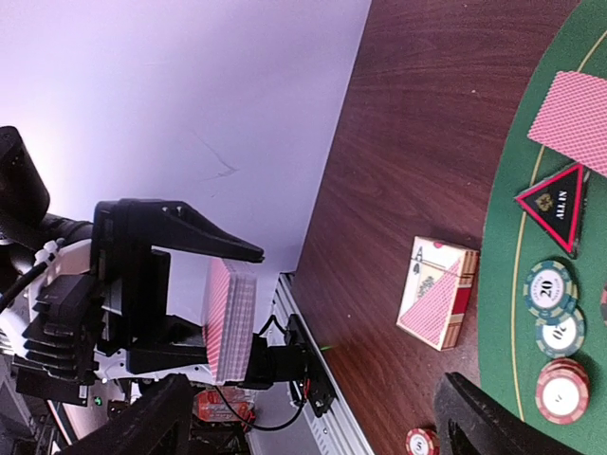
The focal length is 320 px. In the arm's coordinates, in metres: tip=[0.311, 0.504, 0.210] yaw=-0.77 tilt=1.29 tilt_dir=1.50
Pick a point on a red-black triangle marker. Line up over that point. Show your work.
Red-black triangle marker: at (553, 201)
Going straight down, the gripper lands at: (562, 345)
Offset right in the image ~ 0.021 m (measured in the arm's xy plane; from this camera angle, the point appears left of the landing spot)
Offset up in the image ~ 0.096 m
Image right, in the arm's axes = (cos(yaw), sin(yaw)) = (cos(-0.77), sin(-0.77)) = (0.718, -0.696)
Image up, in the arm's axes = (-sin(yaw), cos(yaw)) = (0.696, 0.718)
Move = offset right * image right + offset up * image up = 0.021 * (0.718, -0.696) + 0.096 * (0.696, 0.718) = (0.082, 0.054) m
New position = tip + move = (0.311, 0.504) + (0.082, 0.054) = (0.393, 0.558) m
Length of the move = sqrt(0.082**2 + 0.054**2) = 0.098 m
Lined up to begin with (within 0.02 m)? 0.098 >= 0.02, so no
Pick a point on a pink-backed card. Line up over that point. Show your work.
Pink-backed card: at (570, 125)
Going straight down, the gripper lands at: (562, 345)
Offset right in the image ~ 0.057 m
Offset up in the image ~ 0.140 m
Image right, in the arm's axes = (cos(yaw), sin(yaw)) = (cos(-0.77), sin(-0.77)) = (0.718, -0.696)
Image up, in the arm's axes = (-sin(yaw), cos(yaw)) = (0.696, 0.718)
Move = offset right * image right + offset up * image up = 0.057 * (0.718, -0.696) + 0.140 * (0.696, 0.718) = (0.138, 0.061) m
New position = tip + move = (0.311, 0.504) + (0.138, 0.061) = (0.449, 0.565) m
Length of the move = sqrt(0.138**2 + 0.061**2) = 0.151 m
Lined up to begin with (within 0.02 m)? 0.151 >= 0.02, so no
